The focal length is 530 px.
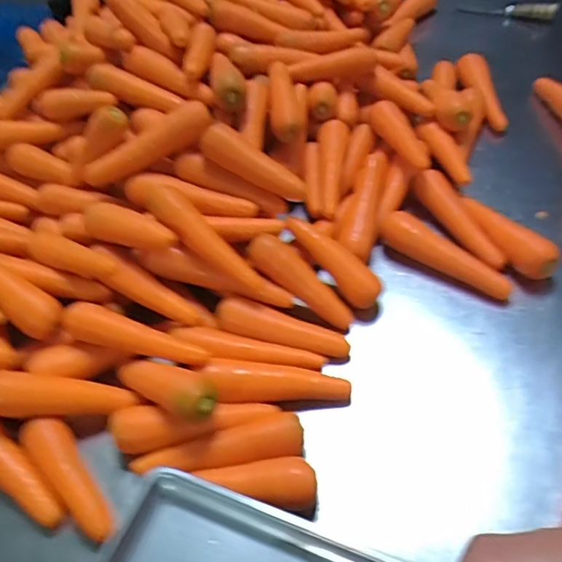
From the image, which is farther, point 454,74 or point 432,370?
point 454,74

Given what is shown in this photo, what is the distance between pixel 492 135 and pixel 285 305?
47.1 cm

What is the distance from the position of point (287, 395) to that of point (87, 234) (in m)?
0.325

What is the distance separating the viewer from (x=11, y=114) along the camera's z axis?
32.23 inches

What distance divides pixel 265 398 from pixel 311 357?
7.4 centimetres

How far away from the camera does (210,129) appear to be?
2.090 feet

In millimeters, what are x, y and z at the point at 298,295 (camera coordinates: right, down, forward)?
(20, 18, 627)

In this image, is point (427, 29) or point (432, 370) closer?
point (432, 370)

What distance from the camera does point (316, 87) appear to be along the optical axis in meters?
0.790

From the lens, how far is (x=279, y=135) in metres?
0.714

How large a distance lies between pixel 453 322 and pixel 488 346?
47 mm

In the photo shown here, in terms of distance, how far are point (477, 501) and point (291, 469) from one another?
0.186 meters

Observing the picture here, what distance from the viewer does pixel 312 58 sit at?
775mm

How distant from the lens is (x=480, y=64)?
2.674 feet

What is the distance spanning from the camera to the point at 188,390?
509 millimetres

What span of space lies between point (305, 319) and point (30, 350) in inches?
12.78

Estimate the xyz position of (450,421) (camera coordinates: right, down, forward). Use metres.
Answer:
(0.185, 0.153, 0.580)

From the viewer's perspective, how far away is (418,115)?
807 mm

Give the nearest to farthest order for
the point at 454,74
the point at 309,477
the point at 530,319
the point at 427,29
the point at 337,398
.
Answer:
the point at 309,477 < the point at 337,398 < the point at 530,319 < the point at 454,74 < the point at 427,29

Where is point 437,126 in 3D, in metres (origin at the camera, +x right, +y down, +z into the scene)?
(0.229, -0.227, 0.778)

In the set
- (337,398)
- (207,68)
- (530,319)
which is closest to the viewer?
(337,398)

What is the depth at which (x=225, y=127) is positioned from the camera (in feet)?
2.088

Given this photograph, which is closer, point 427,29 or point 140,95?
point 140,95
